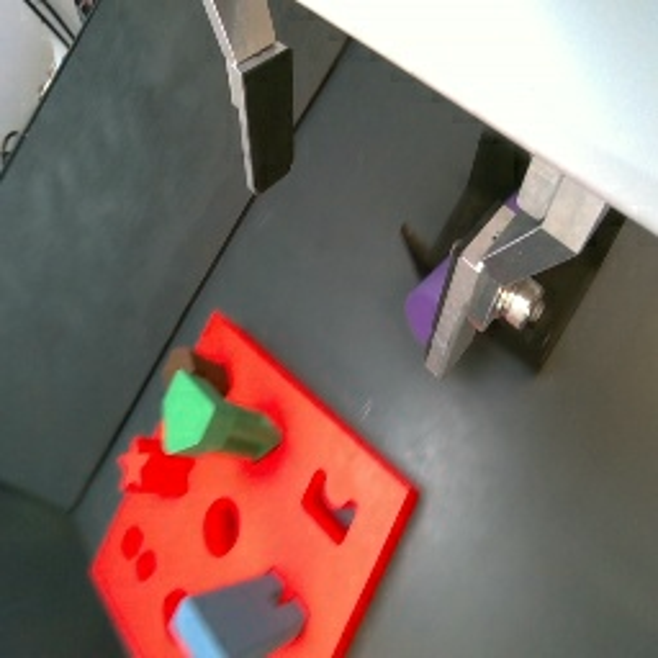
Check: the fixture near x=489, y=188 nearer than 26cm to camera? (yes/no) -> no
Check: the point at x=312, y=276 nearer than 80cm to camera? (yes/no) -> yes
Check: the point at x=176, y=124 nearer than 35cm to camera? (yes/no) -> no
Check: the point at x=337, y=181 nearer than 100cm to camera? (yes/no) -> yes
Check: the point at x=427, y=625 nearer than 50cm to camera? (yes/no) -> yes
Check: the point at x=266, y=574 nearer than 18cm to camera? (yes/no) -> no
